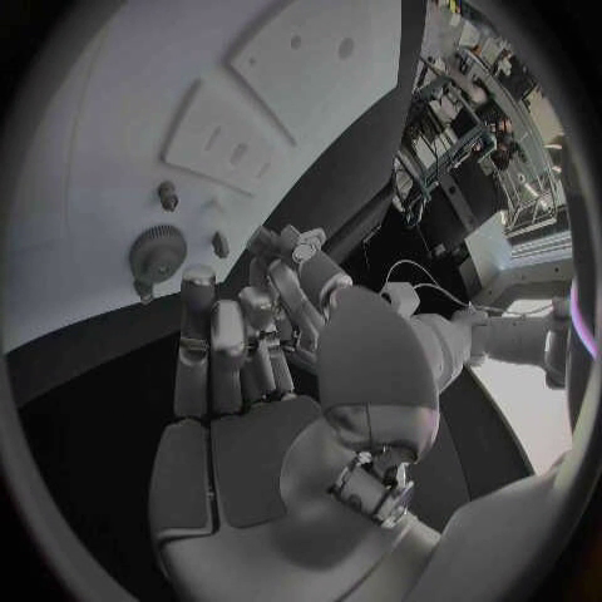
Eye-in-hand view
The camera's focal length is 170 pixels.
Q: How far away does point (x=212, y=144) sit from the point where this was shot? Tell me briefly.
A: I'd estimate 3.7 inches.
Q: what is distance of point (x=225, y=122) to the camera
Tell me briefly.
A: Point (x=225, y=122) sits about 3.4 inches away.
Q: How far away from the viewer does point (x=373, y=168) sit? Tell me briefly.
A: 13.0 inches.
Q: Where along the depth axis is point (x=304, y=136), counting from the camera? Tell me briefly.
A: I'd say 5.8 inches.
